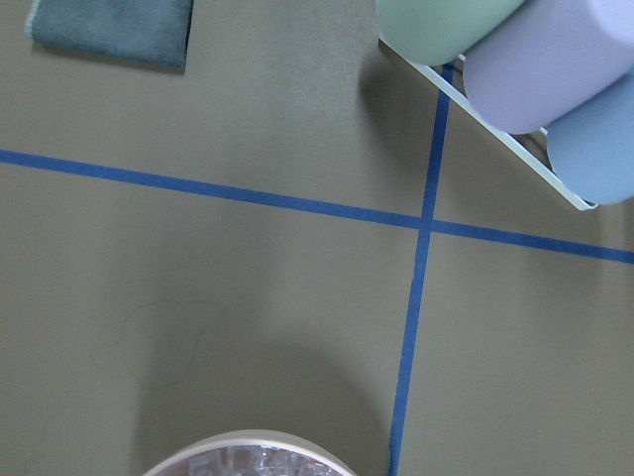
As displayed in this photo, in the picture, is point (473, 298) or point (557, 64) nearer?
point (557, 64)

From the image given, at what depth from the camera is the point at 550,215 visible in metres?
0.385

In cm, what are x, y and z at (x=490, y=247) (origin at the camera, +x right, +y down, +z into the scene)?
(14.4, 0.9, 38.2)

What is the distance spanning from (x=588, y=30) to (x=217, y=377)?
1.105 feet

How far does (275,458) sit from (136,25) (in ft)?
1.155

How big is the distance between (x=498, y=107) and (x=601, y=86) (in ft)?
0.199

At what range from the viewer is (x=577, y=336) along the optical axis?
0.381 metres

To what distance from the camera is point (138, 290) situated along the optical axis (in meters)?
0.367

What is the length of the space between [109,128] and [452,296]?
1.025 ft

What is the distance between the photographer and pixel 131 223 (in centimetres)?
37.0

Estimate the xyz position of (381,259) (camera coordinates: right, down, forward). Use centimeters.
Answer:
(5.2, 1.9, 37.7)

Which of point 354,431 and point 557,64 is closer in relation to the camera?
point 557,64

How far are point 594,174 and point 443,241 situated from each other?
120mm

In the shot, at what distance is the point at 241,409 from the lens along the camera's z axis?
0.366 m

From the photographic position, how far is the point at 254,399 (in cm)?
36.7

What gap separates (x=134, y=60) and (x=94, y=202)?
0.120 m

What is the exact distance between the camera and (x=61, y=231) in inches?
14.46

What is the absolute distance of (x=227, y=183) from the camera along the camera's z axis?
0.375 metres

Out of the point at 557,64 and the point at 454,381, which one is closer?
the point at 557,64

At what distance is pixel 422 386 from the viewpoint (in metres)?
0.373

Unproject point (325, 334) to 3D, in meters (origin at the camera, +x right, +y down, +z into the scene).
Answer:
(0.006, 0.080, 0.372)
